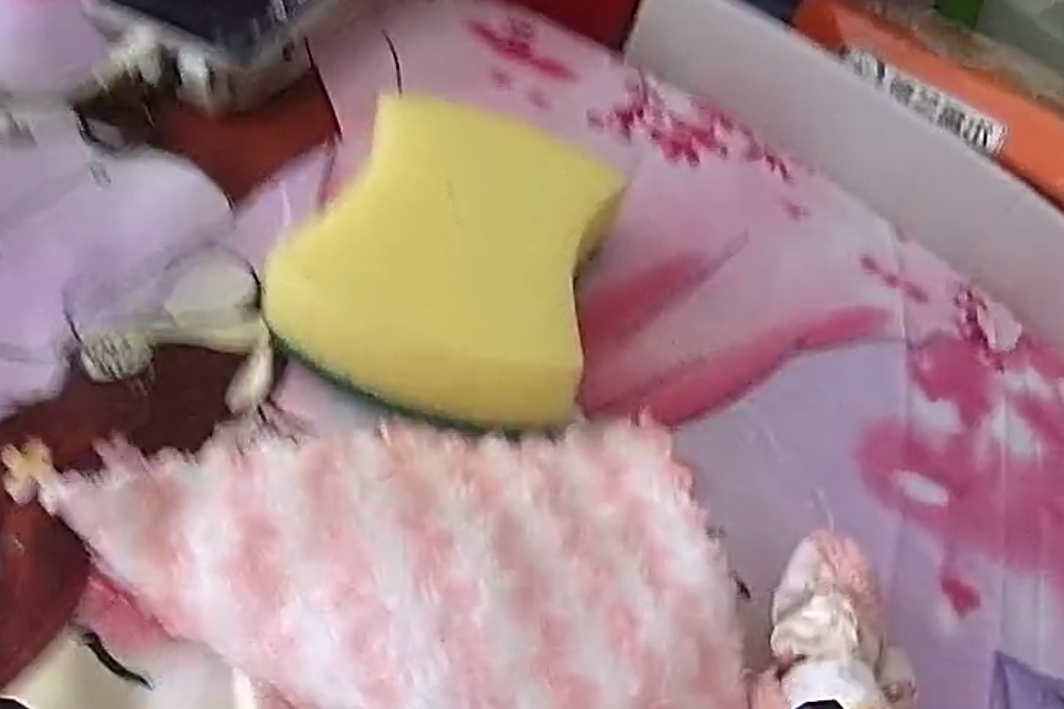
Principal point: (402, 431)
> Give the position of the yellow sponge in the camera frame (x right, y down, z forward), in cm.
(0.5, -3.8, 20.4)
